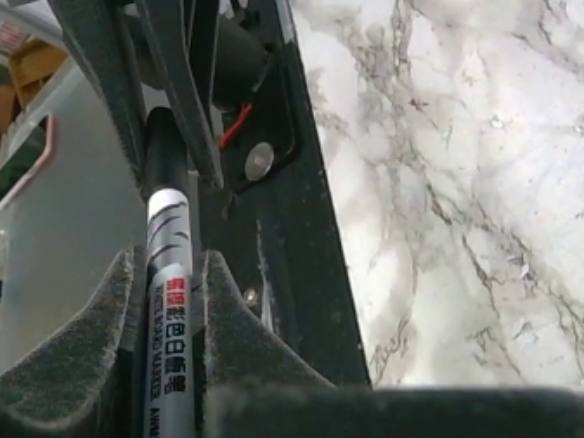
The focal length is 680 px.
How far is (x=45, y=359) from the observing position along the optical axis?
3.39 inches

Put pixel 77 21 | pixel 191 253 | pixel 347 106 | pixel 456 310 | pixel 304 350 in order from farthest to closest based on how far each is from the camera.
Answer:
pixel 347 106 > pixel 304 350 > pixel 456 310 > pixel 77 21 > pixel 191 253

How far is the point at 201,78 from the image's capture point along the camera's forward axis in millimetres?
210

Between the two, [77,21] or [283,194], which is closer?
[77,21]

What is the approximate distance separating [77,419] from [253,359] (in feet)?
0.106

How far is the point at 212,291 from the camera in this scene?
0.117 m

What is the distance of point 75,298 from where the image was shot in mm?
656

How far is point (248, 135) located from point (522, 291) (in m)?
0.256

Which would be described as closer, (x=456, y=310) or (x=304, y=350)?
(x=456, y=310)

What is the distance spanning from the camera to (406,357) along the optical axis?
1.196 ft

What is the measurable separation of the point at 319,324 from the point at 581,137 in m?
0.176

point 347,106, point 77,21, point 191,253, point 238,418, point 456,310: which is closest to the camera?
point 238,418

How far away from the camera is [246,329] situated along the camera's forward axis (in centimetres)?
10.0

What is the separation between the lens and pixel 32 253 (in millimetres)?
774

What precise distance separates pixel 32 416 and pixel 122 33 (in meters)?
0.135

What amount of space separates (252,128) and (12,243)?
0.465m

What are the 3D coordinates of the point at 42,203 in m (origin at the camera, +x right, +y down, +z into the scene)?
(-0.305, -0.018, 0.804)

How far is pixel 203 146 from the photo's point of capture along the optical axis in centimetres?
18.8

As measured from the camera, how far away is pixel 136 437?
0.095 meters

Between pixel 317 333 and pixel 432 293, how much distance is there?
8.0cm

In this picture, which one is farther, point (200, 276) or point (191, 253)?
point (191, 253)

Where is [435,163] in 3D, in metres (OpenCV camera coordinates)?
(0.079, -0.031, 0.391)

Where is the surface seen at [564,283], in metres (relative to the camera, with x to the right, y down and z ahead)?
(0.119, 0.028, 0.318)
